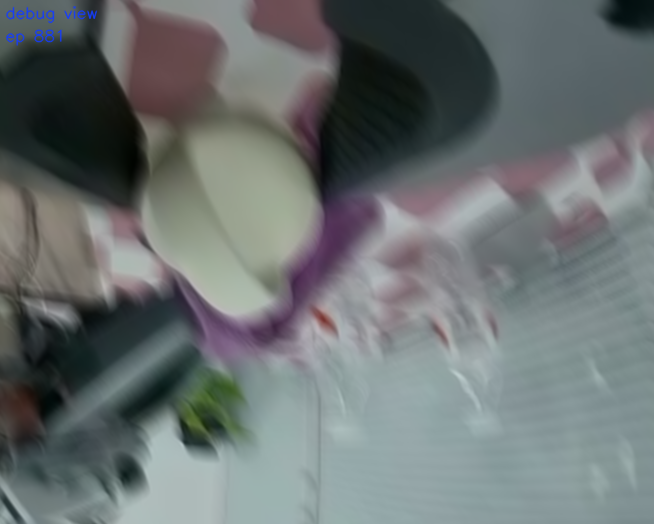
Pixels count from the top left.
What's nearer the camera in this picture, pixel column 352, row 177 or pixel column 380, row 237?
Pixel column 352, row 177
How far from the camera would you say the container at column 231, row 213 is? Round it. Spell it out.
Eight centimetres
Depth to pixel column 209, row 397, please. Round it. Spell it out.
Fifty-one centimetres
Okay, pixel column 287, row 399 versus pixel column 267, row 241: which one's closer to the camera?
Pixel column 267, row 241
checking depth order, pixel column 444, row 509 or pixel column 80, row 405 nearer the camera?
Pixel column 80, row 405
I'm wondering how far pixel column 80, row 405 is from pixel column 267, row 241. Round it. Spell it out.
Eleven centimetres
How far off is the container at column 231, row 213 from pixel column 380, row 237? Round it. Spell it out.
Thirty-three centimetres
